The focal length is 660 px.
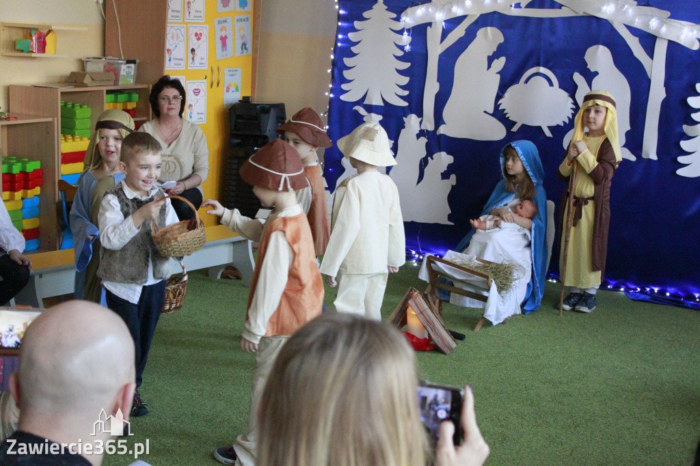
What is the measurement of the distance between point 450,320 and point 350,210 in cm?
167

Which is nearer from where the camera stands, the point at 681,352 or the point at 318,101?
the point at 681,352

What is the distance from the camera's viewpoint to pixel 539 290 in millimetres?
5027

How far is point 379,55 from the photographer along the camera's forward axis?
6.05m

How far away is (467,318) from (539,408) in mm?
1366

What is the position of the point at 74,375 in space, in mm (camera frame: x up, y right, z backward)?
(-258, -498, -1198)

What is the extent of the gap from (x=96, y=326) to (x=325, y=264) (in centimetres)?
219

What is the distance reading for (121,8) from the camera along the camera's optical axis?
590 cm

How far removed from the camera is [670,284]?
530cm

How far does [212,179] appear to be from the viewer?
21.4ft

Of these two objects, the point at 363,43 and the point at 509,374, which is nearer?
the point at 509,374

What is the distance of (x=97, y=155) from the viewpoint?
3.55m

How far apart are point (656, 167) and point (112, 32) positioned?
188 inches

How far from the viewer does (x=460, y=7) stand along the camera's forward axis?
5695mm

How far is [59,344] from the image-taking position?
1221 millimetres

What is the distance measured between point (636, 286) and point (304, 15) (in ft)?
13.0

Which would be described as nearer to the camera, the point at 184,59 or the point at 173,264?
the point at 173,264

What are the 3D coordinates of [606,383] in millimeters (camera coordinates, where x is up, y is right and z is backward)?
(-870, 1478, -3828)

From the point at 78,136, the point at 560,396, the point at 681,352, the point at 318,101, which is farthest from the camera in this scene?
the point at 318,101

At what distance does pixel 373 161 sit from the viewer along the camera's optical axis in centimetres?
354

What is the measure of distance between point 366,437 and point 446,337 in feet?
10.4

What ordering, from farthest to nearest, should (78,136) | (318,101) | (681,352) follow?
(318,101), (78,136), (681,352)

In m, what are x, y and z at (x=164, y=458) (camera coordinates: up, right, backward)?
(-0.96, -0.79, -2.81)
